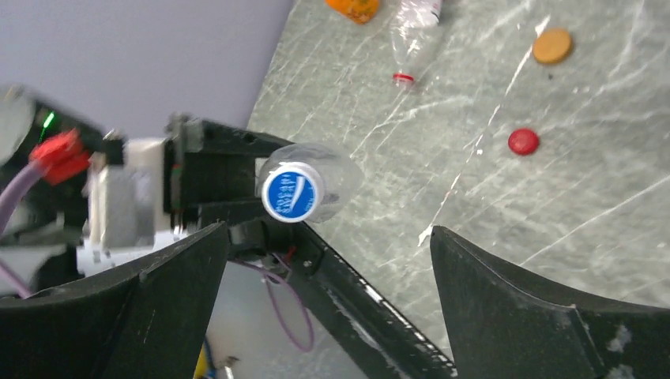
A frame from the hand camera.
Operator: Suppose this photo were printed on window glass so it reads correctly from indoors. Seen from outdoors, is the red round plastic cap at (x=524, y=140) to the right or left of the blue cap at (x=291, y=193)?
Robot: left
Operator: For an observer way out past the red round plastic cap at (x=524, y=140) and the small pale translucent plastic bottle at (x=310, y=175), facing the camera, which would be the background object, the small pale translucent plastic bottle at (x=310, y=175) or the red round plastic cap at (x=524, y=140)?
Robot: the small pale translucent plastic bottle
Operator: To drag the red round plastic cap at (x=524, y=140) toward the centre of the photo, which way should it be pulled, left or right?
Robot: left
